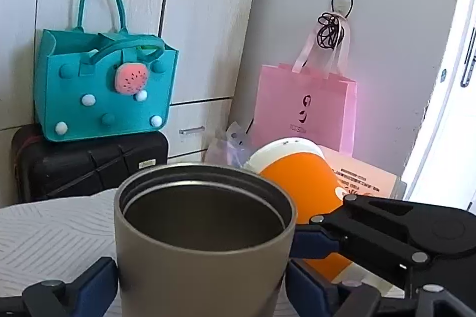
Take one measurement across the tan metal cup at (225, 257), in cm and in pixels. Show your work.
True size ≈ 6.4 cm
Opposite edges: (118, 268), (289, 251)
Size in the image = sqrt((289 - 118)^2 + (268 - 251)^2) = 172 px
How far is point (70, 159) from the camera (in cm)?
73.2
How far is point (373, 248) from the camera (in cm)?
15.4
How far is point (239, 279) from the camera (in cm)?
12.3
